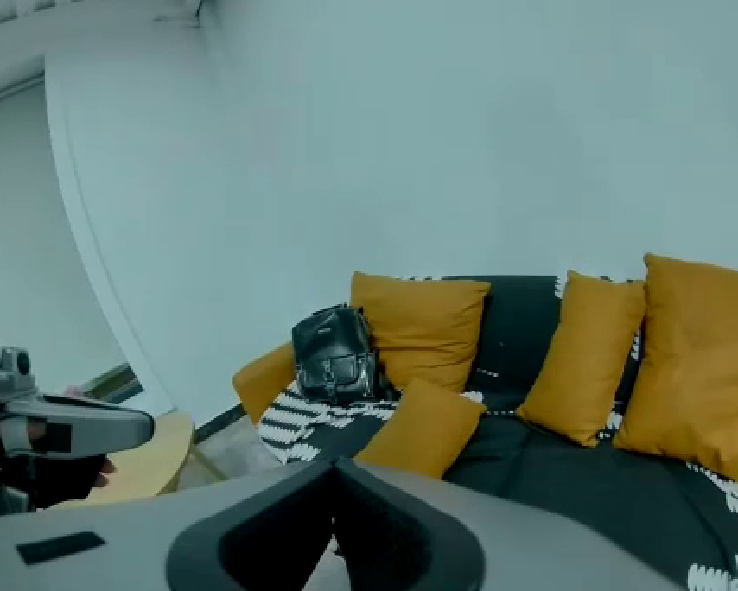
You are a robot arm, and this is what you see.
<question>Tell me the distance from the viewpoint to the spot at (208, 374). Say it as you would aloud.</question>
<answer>one hundred twenty-nine centimetres</answer>
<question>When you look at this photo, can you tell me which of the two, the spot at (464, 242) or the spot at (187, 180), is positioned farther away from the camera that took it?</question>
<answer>the spot at (187, 180)</answer>
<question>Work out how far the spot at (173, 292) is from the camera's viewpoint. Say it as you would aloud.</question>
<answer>one hundred fifteen centimetres</answer>
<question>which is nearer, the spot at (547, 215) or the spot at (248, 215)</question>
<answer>the spot at (547, 215)</answer>
